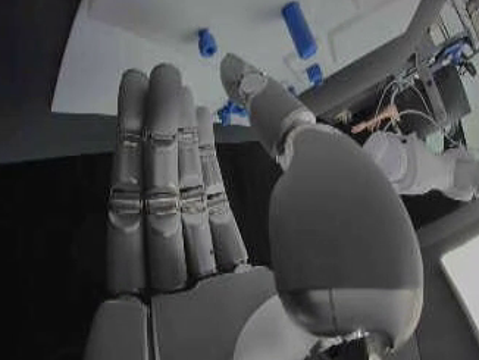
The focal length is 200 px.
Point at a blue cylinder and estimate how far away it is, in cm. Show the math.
Location: (301, 37)
Endpoints: (289, 3), (310, 56)
Apparent span = √((310 − 289)² + (56 − 3)²) = 57 px
Real span ≈ 4.0 cm
Distance = focal length × real span ÷ apparent span = 200 × 4.0 ÷ 57 = 14.0 cm
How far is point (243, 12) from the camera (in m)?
0.139
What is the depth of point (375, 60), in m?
0.397
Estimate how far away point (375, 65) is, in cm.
42.5
